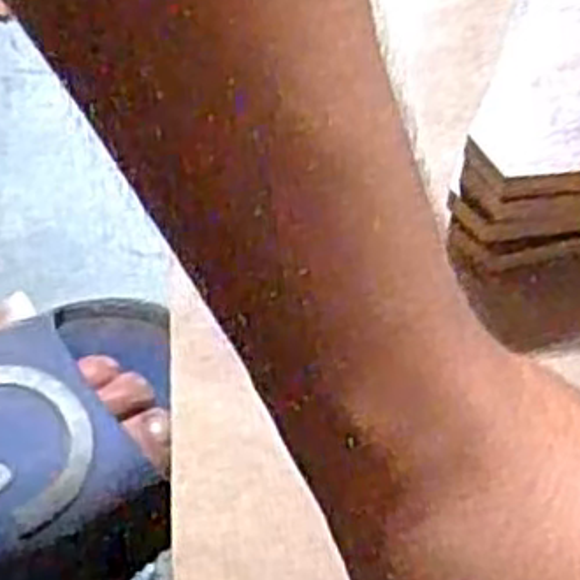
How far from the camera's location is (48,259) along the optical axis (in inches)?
23.14

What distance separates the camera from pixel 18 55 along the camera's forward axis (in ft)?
2.059

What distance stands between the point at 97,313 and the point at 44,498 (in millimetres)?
103

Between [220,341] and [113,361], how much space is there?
10.5cm

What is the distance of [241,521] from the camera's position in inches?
16.58

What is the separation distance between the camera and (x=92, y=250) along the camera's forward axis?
1.924ft

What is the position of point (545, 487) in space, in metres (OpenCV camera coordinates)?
(0.057, 0.044, 0.259)

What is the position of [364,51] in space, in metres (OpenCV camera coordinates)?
(0.014, -0.045, 0.227)

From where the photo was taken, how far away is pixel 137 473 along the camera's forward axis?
0.495 m

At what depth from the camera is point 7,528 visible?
469 millimetres

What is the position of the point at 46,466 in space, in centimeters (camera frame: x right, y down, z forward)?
(-10.1, 7.3, 48.3)

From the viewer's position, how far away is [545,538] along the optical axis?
256 millimetres

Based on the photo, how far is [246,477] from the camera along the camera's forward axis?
42.8 centimetres

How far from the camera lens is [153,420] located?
0.523 meters

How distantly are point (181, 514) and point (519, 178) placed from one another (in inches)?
6.60

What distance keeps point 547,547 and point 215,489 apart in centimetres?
18.9
